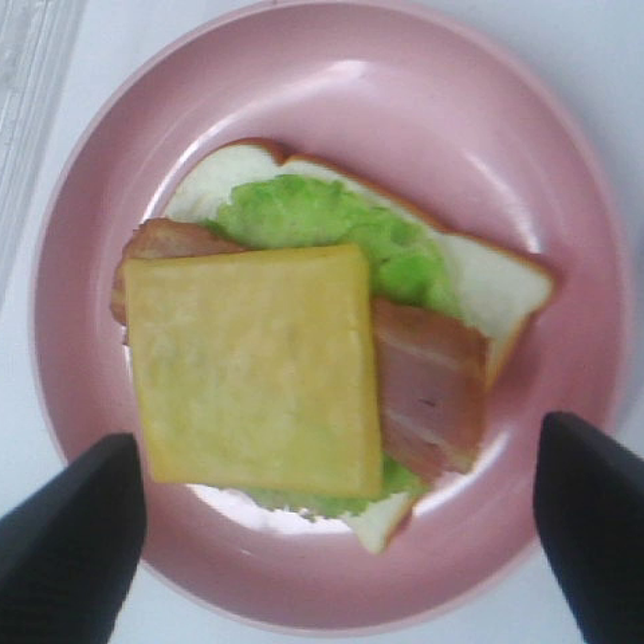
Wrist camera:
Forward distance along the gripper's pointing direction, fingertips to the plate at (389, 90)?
Approx. 13.7 cm
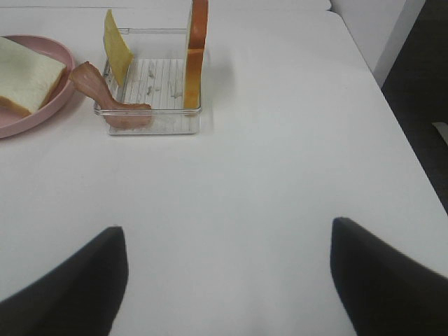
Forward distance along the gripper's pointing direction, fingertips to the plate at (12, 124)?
Approx. 31.9 cm
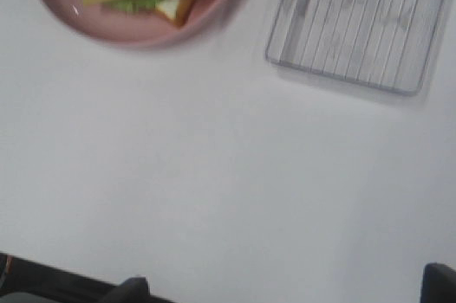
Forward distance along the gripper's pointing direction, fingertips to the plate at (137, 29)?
Approx. 33.7 cm
